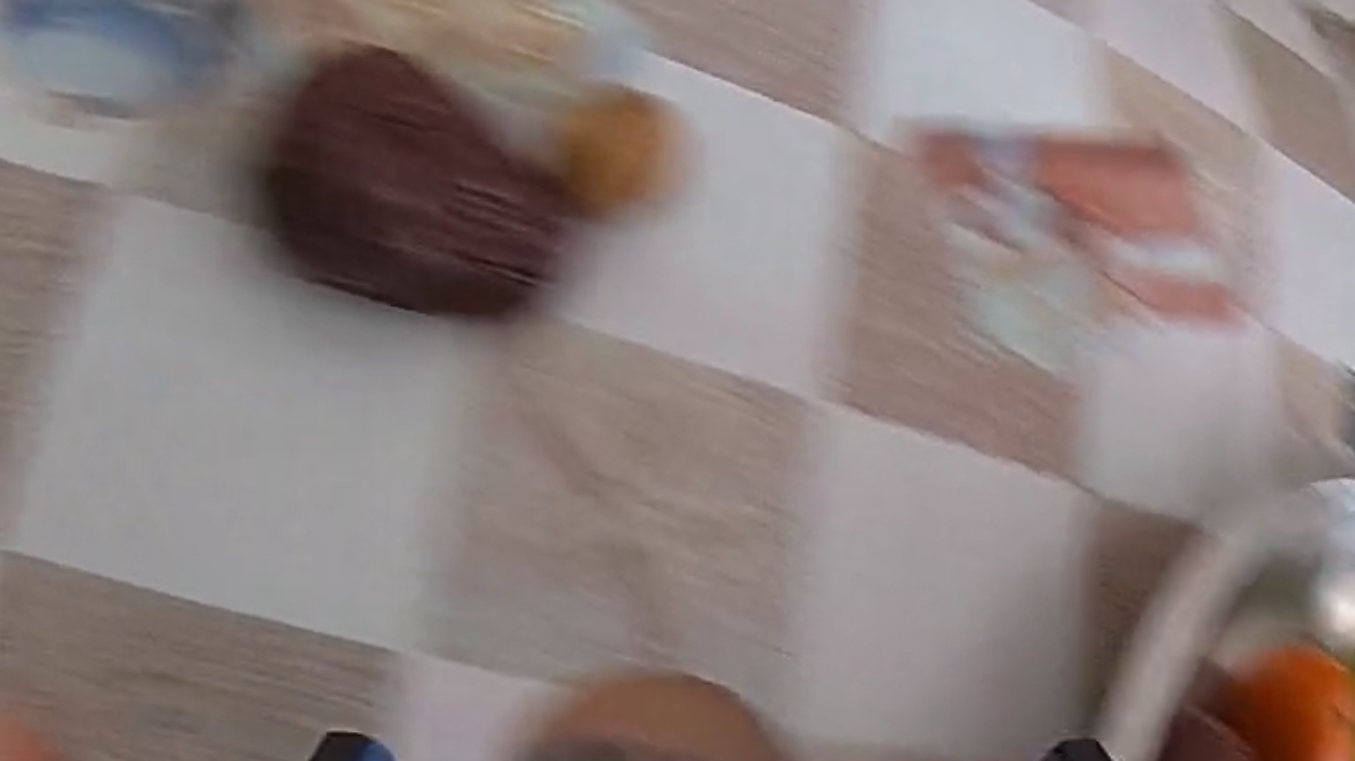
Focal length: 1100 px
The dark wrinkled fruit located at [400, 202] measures 1.3 inches across.
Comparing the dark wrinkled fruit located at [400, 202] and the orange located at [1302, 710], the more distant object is the orange.
